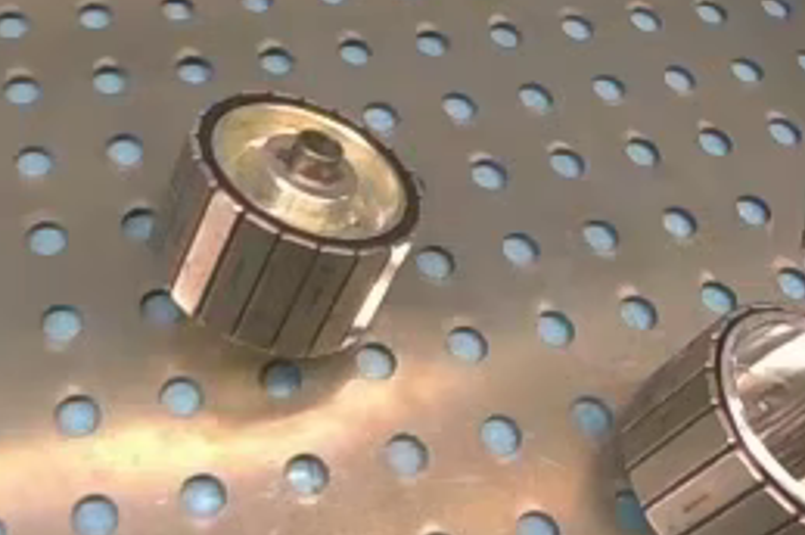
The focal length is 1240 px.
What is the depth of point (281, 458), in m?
0.183
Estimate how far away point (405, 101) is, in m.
0.233
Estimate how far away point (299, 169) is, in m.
0.184
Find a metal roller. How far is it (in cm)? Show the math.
Position in the image: (290, 213)
Endpoints: (229, 334), (337, 117)
Apparent span = √((337 - 229)² + (334 - 117)²) = 242 px
True span ≈ 3.7 cm
Distance from the camera = focal length · true span / apparent span = 1240 · 3.7 / 242 = 19.0 cm
